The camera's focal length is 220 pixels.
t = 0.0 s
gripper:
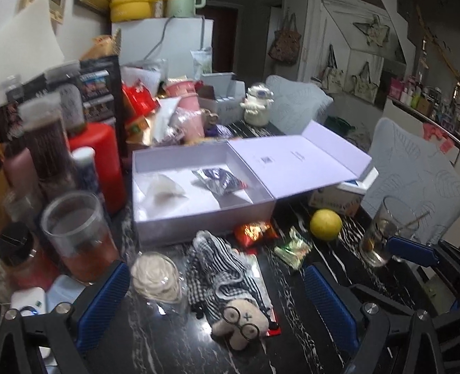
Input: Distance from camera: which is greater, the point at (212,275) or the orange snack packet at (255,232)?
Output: It's the orange snack packet at (255,232).
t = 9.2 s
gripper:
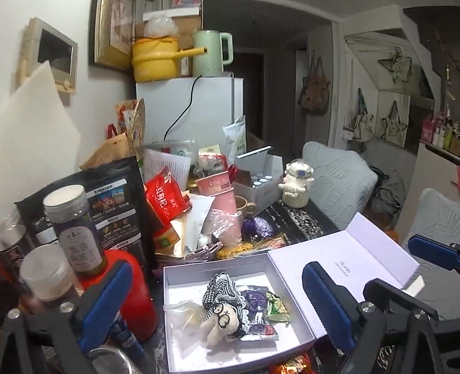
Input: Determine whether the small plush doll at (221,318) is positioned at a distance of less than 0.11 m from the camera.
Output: no
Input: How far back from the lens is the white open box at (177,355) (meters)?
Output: Roughly 0.265 m.
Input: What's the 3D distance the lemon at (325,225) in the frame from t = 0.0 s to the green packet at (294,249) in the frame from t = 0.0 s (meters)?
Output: The distance is about 0.073 m.
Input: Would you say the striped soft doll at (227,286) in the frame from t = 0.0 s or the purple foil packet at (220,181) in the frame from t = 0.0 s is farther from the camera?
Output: The purple foil packet is the more distant one.
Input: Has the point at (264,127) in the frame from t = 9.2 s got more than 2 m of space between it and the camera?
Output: yes
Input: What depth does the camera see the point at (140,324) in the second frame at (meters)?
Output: 0.268 m or so.
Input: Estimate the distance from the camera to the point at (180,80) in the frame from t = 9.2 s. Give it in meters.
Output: Approximately 0.889 m.
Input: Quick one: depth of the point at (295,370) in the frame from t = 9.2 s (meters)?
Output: It's roughly 0.221 m from the lens.
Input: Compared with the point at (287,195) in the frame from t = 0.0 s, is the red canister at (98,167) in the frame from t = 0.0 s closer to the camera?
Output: yes
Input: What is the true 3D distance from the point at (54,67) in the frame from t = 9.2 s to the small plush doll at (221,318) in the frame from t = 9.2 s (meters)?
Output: Straight line: 0.602 m.
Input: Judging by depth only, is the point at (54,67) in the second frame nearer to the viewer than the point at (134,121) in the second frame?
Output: yes
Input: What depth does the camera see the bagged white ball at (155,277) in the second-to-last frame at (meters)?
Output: It's roughly 0.250 m from the lens.
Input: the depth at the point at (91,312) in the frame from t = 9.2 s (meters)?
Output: Around 0.060 m.
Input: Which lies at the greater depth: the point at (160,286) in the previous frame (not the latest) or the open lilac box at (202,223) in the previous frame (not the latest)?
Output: The open lilac box at (202,223) in the previous frame (not the latest) is farther.
